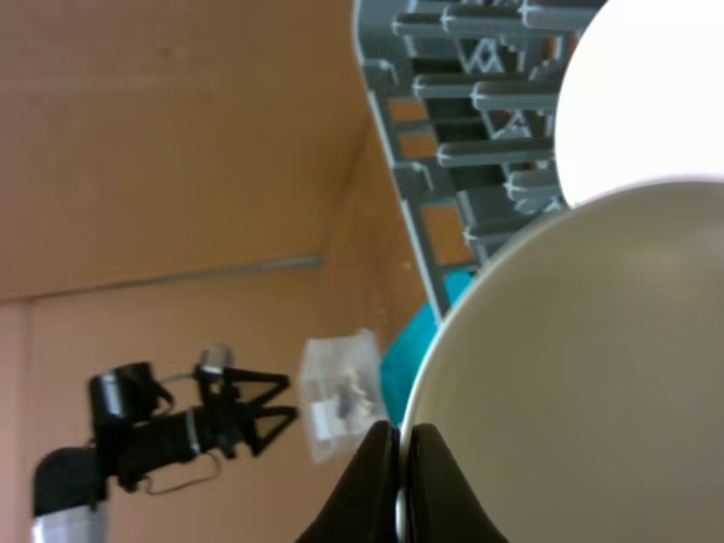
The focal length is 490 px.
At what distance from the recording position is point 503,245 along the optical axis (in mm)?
334

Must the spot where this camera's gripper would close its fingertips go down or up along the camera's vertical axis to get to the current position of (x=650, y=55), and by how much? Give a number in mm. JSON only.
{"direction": "up", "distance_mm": 102}

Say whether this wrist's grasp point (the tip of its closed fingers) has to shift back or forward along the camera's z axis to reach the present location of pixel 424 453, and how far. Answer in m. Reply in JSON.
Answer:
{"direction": "back", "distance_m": 0.017}

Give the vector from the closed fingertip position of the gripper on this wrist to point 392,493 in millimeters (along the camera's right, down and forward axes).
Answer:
(-3, -1, -22)

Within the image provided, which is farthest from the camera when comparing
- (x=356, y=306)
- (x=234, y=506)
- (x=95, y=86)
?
(x=234, y=506)

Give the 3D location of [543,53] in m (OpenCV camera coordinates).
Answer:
(0.124, -0.149, 0.322)

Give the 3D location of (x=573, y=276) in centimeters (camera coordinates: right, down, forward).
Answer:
(6.0, 0.1, 13.4)

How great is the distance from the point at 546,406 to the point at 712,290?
57mm

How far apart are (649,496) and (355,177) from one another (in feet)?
2.303

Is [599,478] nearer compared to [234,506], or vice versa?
[599,478]

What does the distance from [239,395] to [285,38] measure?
1.331 ft

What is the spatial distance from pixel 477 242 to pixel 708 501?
0.709 ft

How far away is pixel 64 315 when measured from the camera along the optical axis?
112.1 cm

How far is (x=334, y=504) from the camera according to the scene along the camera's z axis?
64 millimetres

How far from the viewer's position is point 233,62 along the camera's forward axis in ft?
1.798

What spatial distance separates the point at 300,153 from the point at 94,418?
1.443ft

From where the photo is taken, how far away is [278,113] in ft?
2.123

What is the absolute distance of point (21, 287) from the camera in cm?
99.8

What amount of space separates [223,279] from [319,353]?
47.4 cm

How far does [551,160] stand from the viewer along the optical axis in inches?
12.33

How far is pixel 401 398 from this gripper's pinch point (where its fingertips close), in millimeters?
621

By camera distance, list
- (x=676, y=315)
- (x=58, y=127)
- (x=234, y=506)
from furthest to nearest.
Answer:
1. (x=234, y=506)
2. (x=58, y=127)
3. (x=676, y=315)

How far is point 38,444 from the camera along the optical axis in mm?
1046

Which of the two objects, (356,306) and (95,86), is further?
(356,306)

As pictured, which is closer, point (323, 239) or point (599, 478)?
point (599, 478)

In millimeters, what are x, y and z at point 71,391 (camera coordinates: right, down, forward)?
(-612, 254, 1086)

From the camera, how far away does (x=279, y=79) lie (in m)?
0.586
